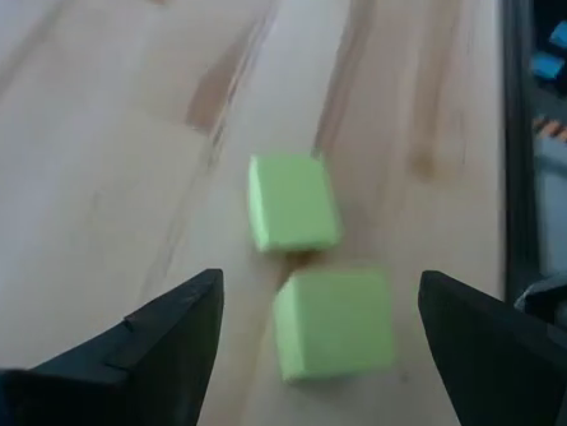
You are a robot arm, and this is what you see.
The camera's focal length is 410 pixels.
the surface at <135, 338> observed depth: 2.7 in.
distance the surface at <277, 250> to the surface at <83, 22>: 5.7 in.
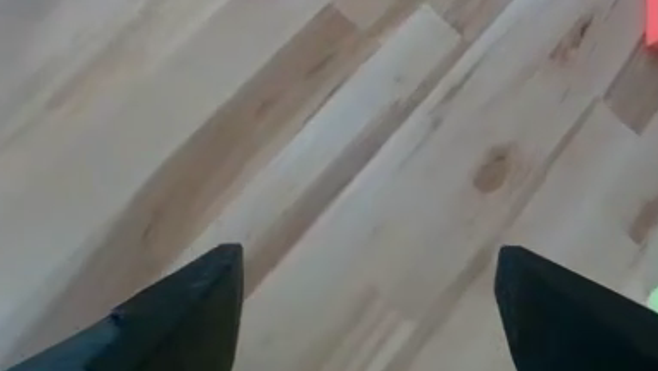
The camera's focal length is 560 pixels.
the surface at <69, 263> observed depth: 11.8 in.
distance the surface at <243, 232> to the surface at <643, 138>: 11.3 in.
